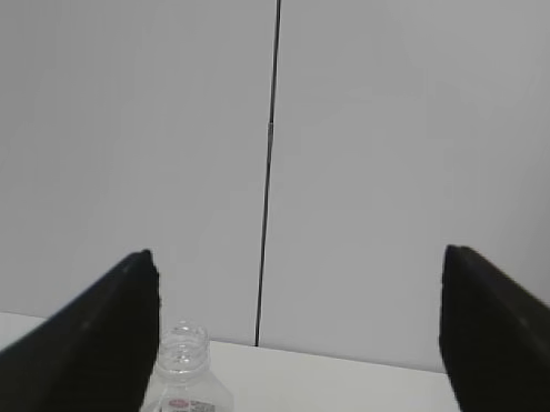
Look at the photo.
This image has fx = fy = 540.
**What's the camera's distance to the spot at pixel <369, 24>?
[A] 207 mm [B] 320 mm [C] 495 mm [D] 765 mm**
[C] 495 mm

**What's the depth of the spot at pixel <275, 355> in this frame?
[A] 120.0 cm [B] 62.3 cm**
[B] 62.3 cm

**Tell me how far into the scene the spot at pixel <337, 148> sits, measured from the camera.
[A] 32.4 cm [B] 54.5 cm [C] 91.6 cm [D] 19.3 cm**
[B] 54.5 cm

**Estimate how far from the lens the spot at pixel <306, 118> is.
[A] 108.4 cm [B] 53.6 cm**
[B] 53.6 cm

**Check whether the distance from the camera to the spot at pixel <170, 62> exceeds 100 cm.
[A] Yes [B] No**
[B] No

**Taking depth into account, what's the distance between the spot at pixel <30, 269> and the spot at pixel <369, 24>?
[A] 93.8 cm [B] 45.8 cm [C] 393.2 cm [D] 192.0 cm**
[B] 45.8 cm

